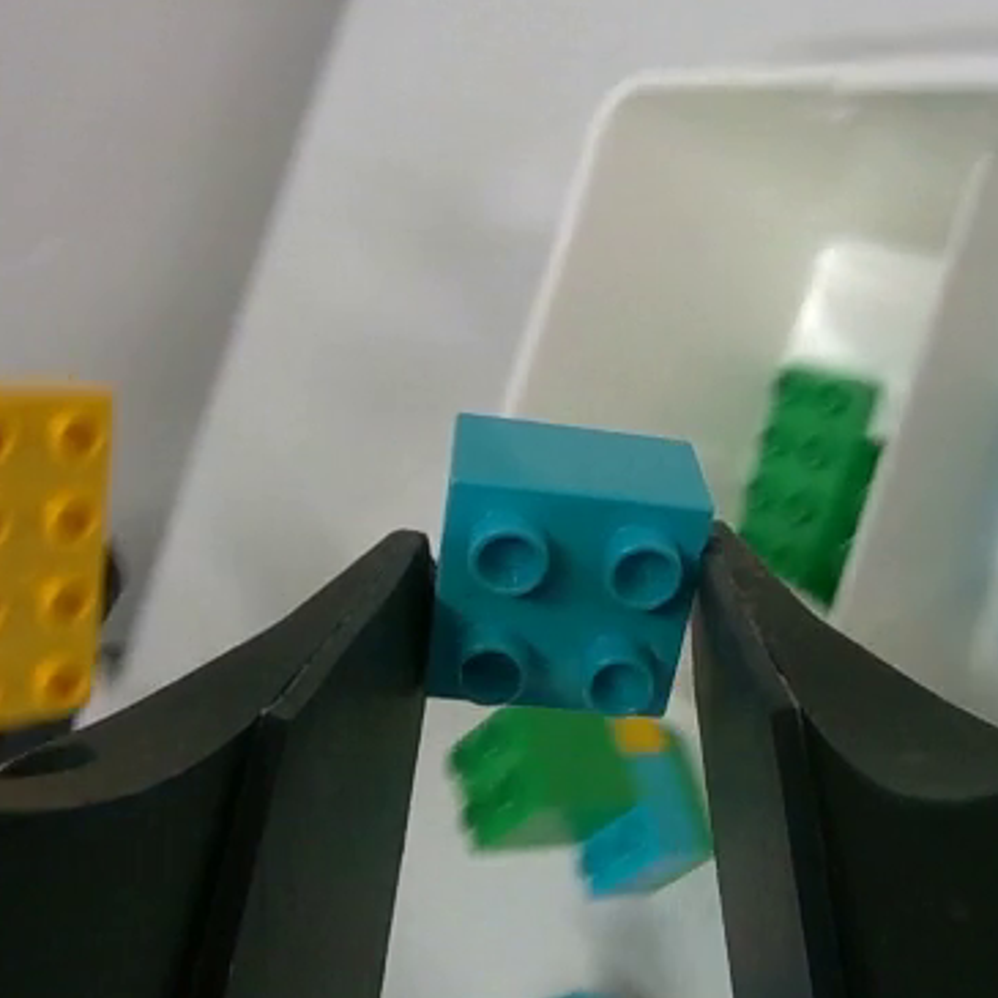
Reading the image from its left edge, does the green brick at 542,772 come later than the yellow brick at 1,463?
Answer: Yes
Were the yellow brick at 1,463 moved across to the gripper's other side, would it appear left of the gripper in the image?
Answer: No
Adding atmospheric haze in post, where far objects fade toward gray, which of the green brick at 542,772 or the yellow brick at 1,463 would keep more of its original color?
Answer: The yellow brick
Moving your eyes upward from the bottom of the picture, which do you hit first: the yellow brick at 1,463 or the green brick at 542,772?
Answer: The green brick
